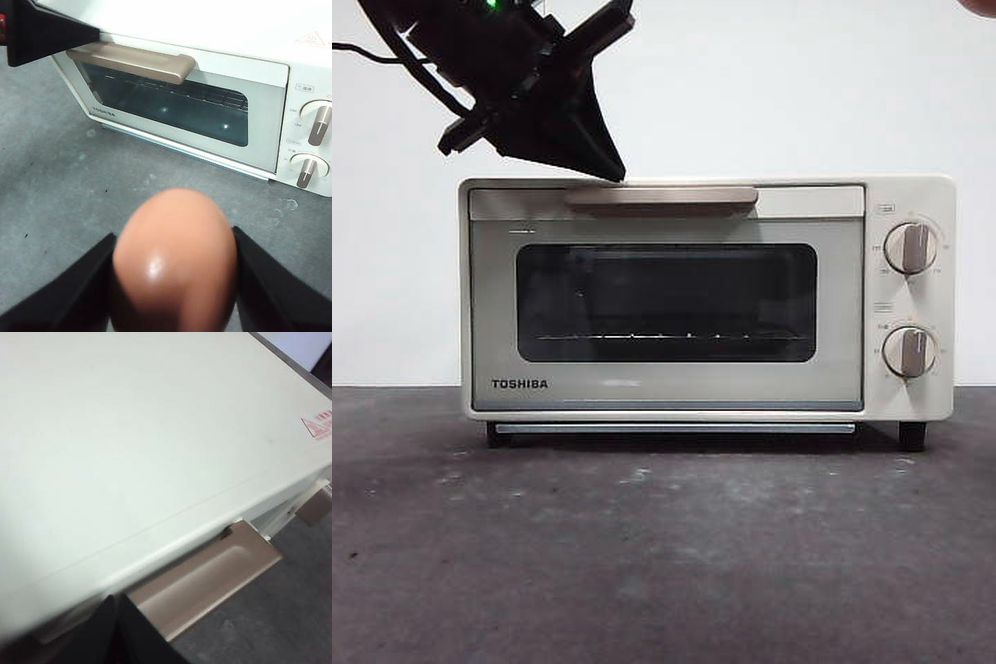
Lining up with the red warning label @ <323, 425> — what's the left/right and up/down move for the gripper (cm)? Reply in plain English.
The horizontal and vertical correction to target the red warning label @ <323, 425> is 13.2 cm to the right and 4.2 cm up.

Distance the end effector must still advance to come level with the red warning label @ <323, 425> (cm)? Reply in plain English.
The gripper's remaining advance to be level with the red warning label @ <323, 425> is 13.9 cm.

